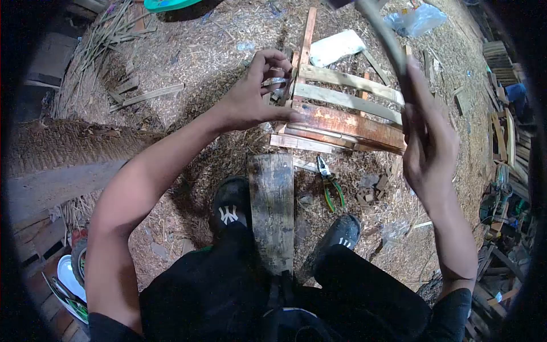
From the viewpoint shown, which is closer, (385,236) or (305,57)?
(305,57)

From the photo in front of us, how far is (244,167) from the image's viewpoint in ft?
1.615

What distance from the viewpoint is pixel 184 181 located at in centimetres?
47.4

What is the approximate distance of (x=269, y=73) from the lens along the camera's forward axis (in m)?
0.269

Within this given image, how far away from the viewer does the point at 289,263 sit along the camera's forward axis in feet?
1.604

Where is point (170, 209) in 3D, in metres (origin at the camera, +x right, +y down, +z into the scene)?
(-0.369, 0.114, 0.525)

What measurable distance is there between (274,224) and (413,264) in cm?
74.2

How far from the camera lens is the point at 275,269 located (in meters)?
0.489

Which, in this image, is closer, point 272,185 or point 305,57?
point 305,57

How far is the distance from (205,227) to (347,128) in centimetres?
51.4

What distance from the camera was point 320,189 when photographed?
1.678 ft

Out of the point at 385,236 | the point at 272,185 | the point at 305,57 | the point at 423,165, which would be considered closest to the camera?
the point at 423,165

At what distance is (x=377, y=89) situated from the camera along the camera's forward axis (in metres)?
0.230

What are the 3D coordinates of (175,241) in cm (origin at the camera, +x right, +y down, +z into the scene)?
(-37.2, 24.0, 53.8)

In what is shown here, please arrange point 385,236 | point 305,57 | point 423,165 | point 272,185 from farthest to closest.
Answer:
point 385,236, point 272,185, point 305,57, point 423,165

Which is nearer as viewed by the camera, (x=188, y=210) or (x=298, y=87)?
(x=298, y=87)

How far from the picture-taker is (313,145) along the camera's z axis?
19.00 inches

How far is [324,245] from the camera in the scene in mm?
529

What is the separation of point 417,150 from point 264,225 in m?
0.405

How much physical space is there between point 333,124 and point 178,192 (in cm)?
48.1

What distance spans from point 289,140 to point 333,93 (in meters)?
0.248

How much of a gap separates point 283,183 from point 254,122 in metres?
0.235

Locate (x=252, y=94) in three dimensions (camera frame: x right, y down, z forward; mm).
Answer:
(-32, -112, 220)
